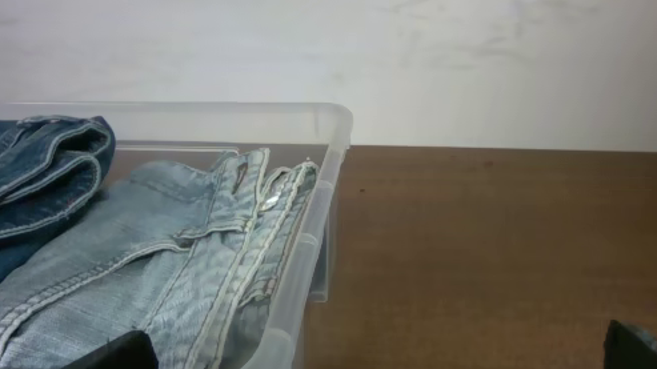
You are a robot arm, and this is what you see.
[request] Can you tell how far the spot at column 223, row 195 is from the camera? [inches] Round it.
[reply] 12 in
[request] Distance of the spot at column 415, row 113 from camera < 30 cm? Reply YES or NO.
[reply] NO
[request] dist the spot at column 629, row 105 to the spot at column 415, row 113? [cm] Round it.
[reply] 29 cm
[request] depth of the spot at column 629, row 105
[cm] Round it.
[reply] 55 cm
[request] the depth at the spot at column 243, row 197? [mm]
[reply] 291 mm
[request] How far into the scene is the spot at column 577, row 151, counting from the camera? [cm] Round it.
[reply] 58 cm
